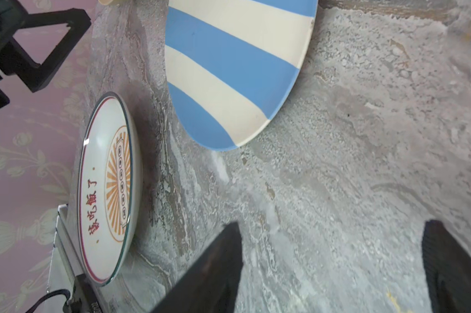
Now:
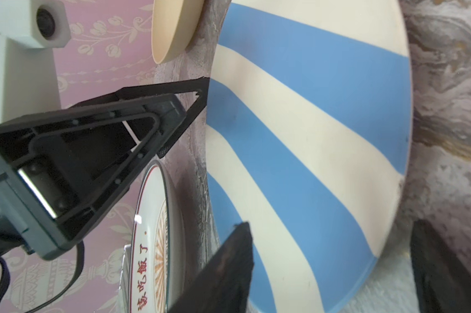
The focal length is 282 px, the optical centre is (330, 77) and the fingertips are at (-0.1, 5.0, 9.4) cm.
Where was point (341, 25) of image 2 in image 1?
out of view
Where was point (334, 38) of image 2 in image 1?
out of view
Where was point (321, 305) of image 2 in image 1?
[264, 117]
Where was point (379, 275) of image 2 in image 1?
[301, 93]
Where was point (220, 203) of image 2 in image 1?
[180, 102]
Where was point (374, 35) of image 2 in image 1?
out of view
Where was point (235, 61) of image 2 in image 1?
out of view
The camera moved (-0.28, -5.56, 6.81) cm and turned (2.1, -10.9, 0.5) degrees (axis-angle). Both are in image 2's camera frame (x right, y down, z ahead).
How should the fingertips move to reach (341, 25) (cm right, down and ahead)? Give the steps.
Match in image 1: out of view, so can't triangulate
Depth by eye ≈ 13.0 cm
Right of the camera = (x − centre x) × depth / focal length = (341 − 330) × 13.0 / 282 = 0.5 cm
Down from the camera = (y − centre y) × depth / focal length = (25 − 77) × 13.0 / 282 = -2.4 cm
From the fingertips = (right, down, depth) − fingertips = (0.5, -2.4, 13.0) − (-0.1, 5.0, 9.4) = (0.6, -7.4, 3.6) cm
Is that point where the fingertips would close? no
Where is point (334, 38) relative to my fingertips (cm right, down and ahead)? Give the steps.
Match in image 1: out of view, so can't triangulate
Depth by eye ≈ 13.4 cm
Right of the camera ≈ 0.2 cm
Down from the camera ≈ -1.7 cm
From the fingertips = (right, down, depth) − fingertips = (0.2, -1.7, 13.4) − (-0.1, 5.0, 9.4) = (0.3, -6.7, 4.0) cm
Is that point where the fingertips would close? no
